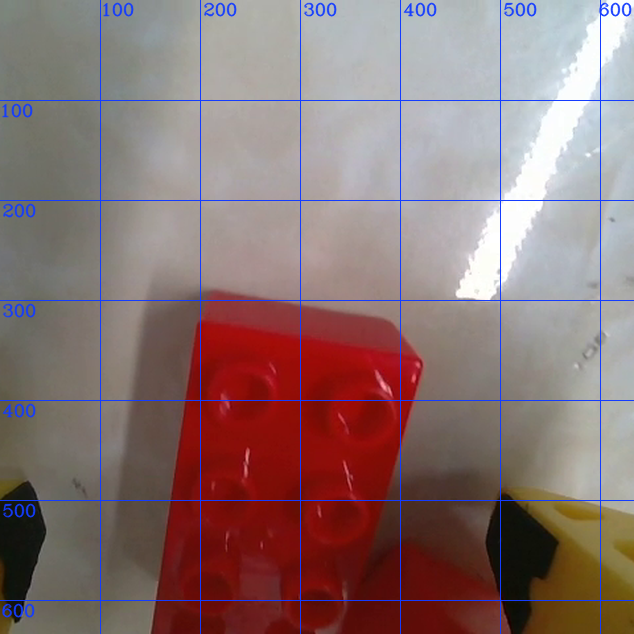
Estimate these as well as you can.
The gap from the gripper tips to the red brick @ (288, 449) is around 0.9 in.
